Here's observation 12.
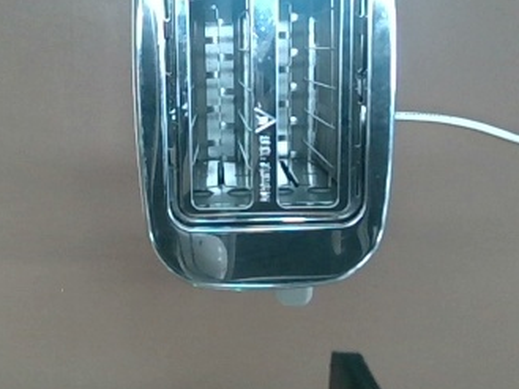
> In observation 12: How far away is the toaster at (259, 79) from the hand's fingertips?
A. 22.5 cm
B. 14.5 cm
A.
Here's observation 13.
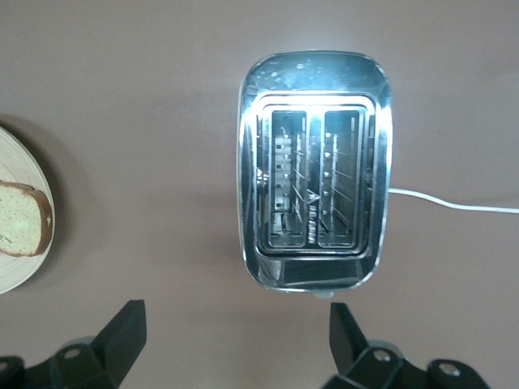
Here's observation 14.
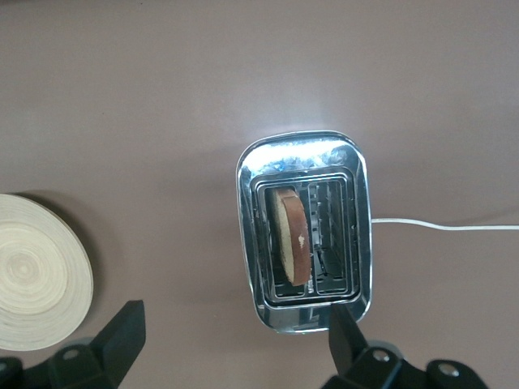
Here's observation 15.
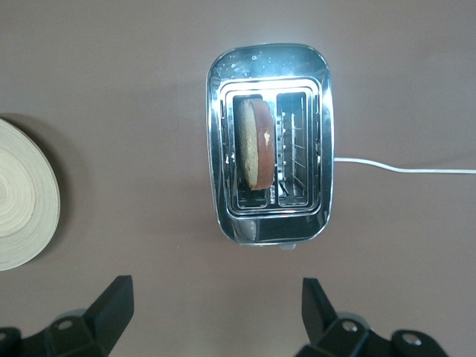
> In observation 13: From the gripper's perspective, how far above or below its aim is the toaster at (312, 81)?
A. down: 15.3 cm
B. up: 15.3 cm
B.
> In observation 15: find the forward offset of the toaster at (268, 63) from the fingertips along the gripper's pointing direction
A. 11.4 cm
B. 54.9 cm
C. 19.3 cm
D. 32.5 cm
C.
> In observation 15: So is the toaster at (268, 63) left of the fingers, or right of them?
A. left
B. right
B.
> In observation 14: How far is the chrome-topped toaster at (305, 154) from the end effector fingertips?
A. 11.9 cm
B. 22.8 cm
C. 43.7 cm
B.
